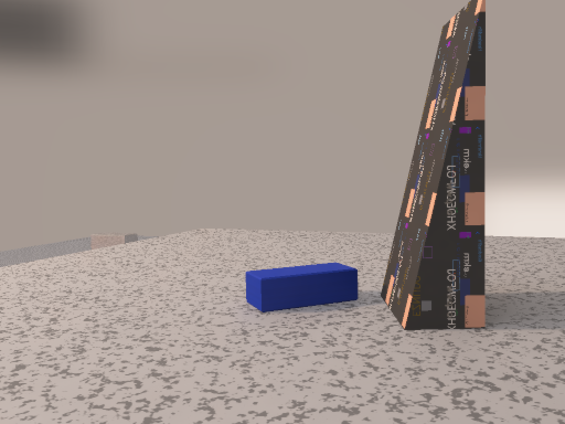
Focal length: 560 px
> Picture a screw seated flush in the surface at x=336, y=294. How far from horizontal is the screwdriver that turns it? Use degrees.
0
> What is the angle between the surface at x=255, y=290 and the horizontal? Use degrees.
90
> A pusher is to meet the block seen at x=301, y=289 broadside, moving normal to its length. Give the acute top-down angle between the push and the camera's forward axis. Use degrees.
22
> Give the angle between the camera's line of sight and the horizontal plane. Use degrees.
4
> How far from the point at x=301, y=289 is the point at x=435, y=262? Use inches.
4
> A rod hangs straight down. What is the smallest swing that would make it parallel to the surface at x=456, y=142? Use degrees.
0
